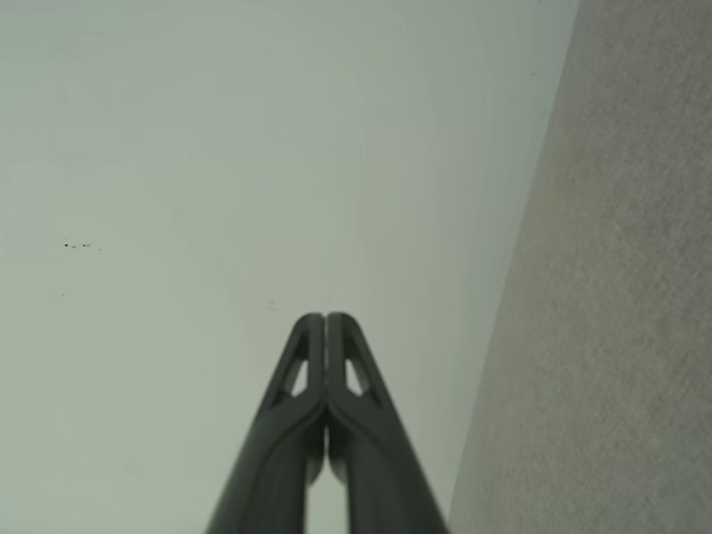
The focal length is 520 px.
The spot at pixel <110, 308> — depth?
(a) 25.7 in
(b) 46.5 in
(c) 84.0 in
a
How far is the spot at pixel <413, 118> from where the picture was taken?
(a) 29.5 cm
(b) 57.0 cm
b
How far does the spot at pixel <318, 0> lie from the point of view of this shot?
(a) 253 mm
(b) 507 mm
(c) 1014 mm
b
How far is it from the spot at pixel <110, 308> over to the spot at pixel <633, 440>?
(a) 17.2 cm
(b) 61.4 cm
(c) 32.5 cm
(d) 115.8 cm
b
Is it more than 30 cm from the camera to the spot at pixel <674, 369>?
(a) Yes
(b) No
b
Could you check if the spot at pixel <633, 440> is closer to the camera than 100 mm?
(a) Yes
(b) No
b
